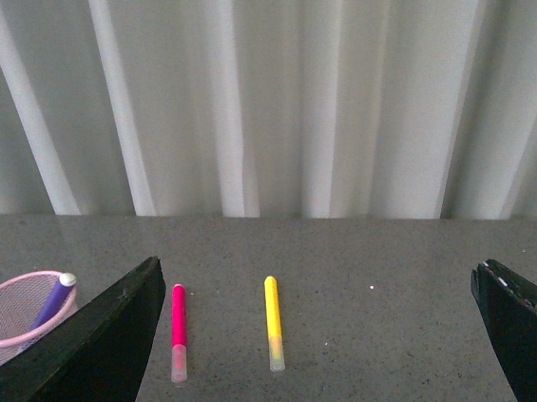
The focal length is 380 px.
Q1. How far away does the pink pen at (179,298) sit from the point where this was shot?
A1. 47.9 cm.

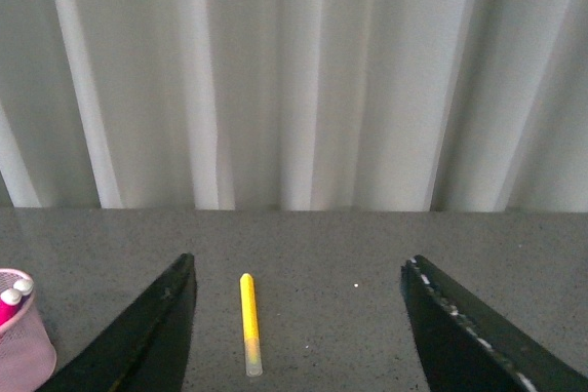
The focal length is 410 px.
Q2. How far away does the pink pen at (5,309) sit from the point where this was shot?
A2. 32.6 cm.

